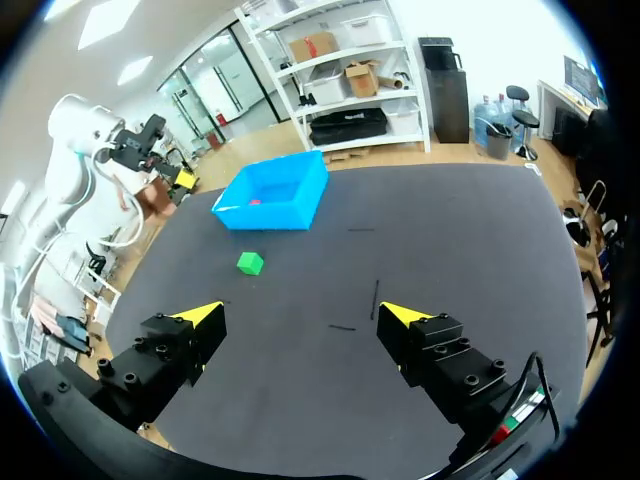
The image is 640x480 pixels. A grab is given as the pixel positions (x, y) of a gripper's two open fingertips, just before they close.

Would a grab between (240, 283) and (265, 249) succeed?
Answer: Yes

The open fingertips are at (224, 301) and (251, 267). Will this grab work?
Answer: No

